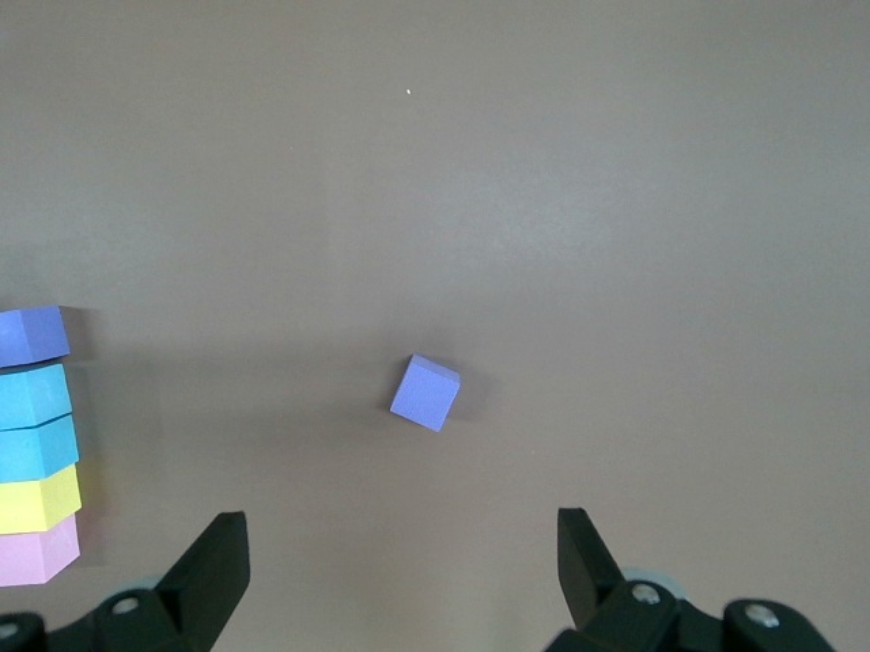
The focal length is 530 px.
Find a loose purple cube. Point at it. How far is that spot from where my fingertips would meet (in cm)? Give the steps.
Where the fingertips would meet: at (403, 519), depth ≈ 16.4 cm
Loose purple cube: at (426, 393), depth ≈ 58.1 cm
Ahead = object depth − fingertip depth = 58.1 − 16.4 = 41.7 cm
Right of the fingertips ≈ -0.3 cm
Down from the fingertips ≈ 1.2 cm
Total distance = √(ahead² + right² + down²) = √(41.7² + (-0.3)² + 1.2²) = 41.7 cm
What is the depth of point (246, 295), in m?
0.625
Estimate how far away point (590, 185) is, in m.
0.609
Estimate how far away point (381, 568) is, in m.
0.667
